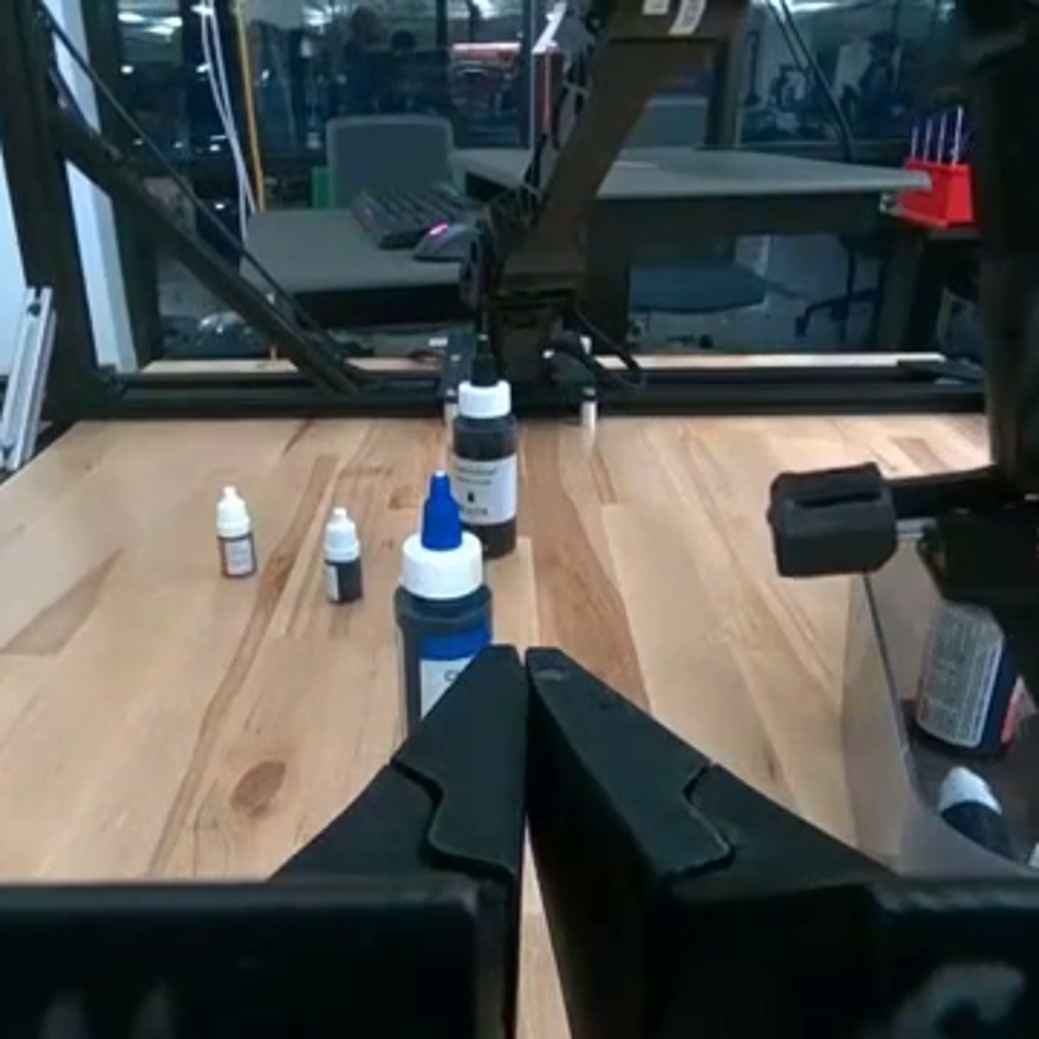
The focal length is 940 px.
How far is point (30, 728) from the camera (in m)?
0.389
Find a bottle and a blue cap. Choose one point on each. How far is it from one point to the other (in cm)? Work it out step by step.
Bottle: at (440, 601), depth: about 31.3 cm
Blue cap: at (440, 535), depth: about 31.3 cm
Gap across the image: about 2.2 cm
Depth gap = 31.3 - 31.3 = 0.0 cm
Straight-line distance = sqrt(gap across the image^2 + depth gap^2) = sqrt(2.2^2 + 0.0^2) = 2.2 cm
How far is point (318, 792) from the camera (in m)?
0.351
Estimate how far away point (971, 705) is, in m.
0.344
